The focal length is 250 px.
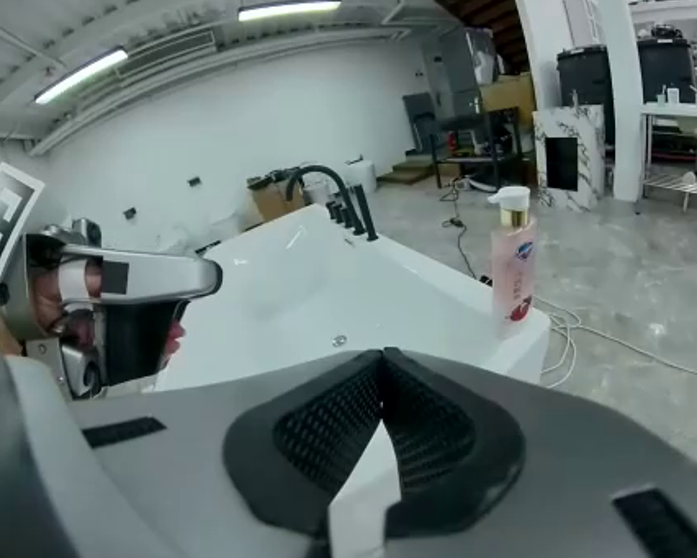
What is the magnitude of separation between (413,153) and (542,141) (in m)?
2.956

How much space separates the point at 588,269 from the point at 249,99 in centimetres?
425.2

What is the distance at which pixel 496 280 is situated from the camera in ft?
1.014

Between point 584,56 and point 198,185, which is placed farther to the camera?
point 198,185

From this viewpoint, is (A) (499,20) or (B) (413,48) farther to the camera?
(B) (413,48)

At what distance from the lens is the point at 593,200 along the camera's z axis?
1.281 metres

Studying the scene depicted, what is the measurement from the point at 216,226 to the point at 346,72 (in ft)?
10.159

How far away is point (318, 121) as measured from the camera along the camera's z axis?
3.368m

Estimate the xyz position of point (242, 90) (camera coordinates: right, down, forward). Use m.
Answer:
(-1.638, -2.615, 2.849)

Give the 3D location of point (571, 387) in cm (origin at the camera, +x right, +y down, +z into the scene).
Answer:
(73.7, 41.6, 64.3)

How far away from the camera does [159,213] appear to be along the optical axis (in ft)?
10.447

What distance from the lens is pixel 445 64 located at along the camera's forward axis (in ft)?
7.625

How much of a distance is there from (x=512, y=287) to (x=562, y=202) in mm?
1961

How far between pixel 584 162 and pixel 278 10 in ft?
10.549

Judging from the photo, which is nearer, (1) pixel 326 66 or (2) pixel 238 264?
(2) pixel 238 264

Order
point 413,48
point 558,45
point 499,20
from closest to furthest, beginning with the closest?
1. point 558,45
2. point 499,20
3. point 413,48

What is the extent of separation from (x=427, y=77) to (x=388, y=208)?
10.583 feet

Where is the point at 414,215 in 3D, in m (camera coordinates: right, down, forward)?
(0.661, -0.630, 2.354)

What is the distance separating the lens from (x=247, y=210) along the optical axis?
3.589 metres

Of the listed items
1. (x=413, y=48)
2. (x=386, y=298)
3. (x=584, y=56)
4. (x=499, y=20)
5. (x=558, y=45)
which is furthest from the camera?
(x=413, y=48)

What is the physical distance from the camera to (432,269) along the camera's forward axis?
56.2 centimetres

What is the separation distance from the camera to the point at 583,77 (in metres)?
1.108

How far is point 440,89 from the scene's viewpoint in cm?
369.4
